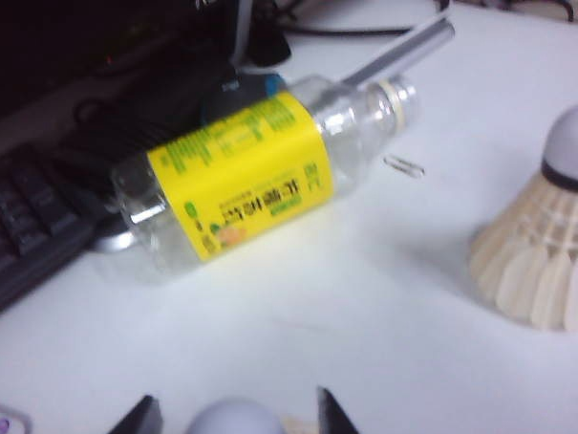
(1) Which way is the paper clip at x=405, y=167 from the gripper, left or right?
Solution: right
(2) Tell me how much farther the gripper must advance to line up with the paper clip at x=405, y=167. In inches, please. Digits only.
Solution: 7.3
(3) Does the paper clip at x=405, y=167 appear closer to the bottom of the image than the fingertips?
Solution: no
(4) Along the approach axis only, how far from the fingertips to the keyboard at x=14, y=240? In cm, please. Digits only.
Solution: 15.0
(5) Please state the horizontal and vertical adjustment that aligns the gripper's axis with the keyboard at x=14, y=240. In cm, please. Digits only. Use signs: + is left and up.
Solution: +14.4, -4.7
